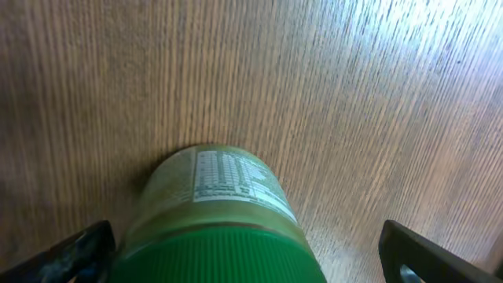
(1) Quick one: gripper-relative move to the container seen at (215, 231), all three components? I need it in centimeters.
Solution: Left by 0.8 cm / up by 2.4 cm / back by 2.3 cm
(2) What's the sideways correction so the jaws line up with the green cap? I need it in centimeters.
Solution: Left by 0.6 cm
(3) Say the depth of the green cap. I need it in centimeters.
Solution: 5.7 cm
